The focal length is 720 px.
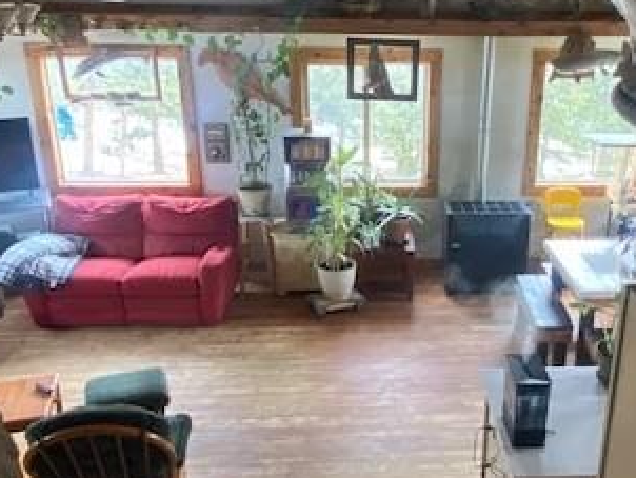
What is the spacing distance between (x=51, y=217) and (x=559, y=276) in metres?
4.01

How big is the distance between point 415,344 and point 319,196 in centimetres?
144

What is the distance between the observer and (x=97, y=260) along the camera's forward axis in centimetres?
584

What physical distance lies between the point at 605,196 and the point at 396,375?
9.10 ft

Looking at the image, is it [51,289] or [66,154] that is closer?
[51,289]

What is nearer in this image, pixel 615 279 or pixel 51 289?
pixel 615 279

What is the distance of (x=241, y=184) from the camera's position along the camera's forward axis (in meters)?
6.21

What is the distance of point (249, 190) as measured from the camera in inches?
240

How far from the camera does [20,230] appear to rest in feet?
20.8

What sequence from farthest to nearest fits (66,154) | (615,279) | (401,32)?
(66,154), (401,32), (615,279)

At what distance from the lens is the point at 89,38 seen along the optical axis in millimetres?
5973

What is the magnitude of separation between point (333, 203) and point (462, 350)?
1495 millimetres

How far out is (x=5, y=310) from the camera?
19.5ft

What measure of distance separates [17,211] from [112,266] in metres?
1.00

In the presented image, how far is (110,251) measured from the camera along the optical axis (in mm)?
5925

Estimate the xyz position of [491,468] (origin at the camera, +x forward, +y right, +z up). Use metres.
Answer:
(2.97, 0.74, -0.97)

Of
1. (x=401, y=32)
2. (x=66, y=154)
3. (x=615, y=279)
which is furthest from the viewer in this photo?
(x=66, y=154)

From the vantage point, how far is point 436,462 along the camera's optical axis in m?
3.95

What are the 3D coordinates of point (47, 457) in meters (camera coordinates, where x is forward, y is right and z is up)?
(3.12, -1.09, -0.90)

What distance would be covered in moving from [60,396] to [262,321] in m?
1.66

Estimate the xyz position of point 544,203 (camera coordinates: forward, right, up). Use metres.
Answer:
(6.11, 1.99, 0.31)

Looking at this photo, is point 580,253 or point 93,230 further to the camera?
point 93,230

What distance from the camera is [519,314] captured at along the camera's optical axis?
5.04 metres
